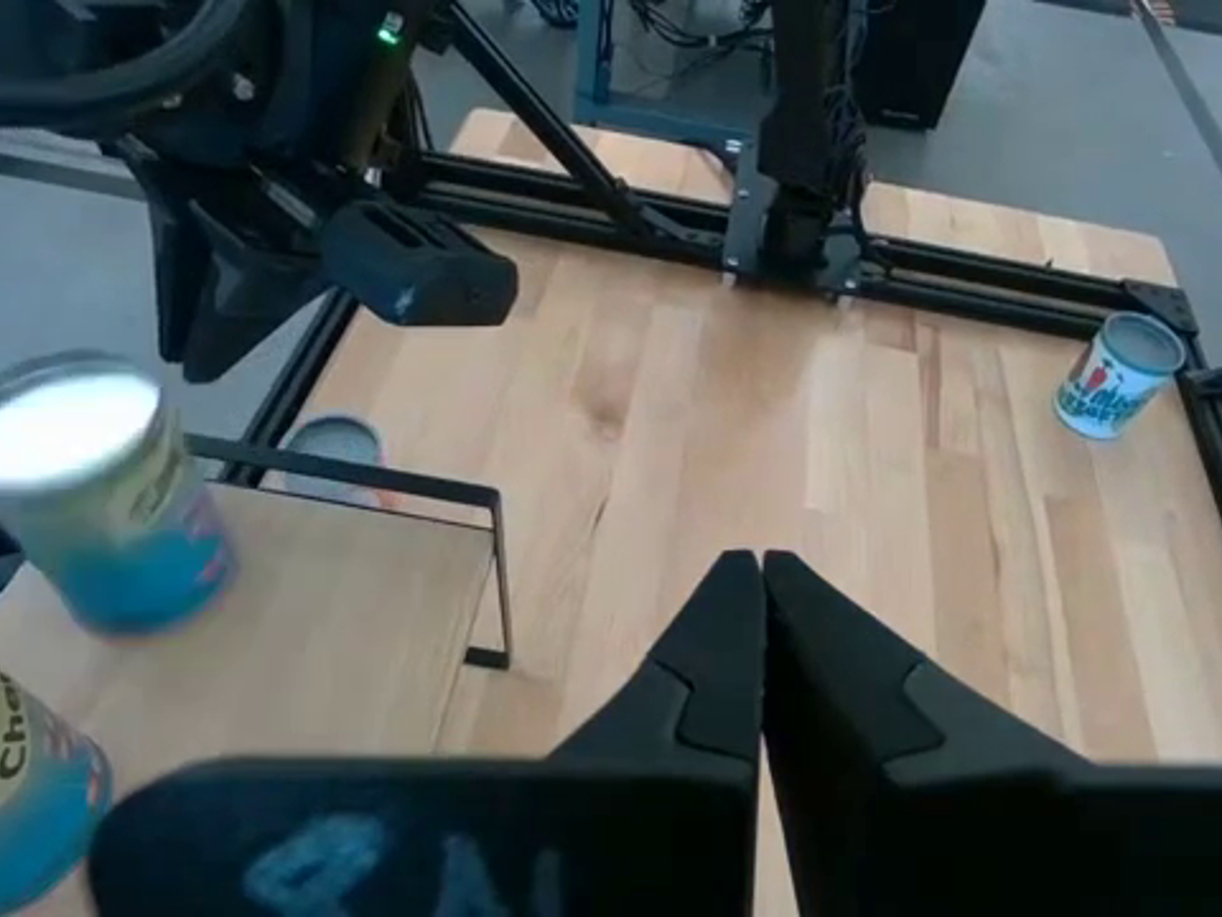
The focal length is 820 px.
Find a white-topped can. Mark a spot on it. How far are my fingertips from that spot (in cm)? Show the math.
Where the fingertips would meet: pixel (748, 594), depth ≈ 10.9 cm
White-topped can: pixel (1134, 360), depth ≈ 63.0 cm
Ahead = object depth − fingertip depth = 63.0 − 10.9 = 52.1 cm
Right of the fingertips ≈ 34.8 cm
Down from the fingertips ≈ -9.1 cm
Straight-line distance = √(ahead² + right² + down²) = √(52.1² + 34.8² + (-9.1)²) = 63.3 cm
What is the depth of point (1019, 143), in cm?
260.4
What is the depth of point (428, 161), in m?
0.771
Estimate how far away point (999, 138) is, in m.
2.611
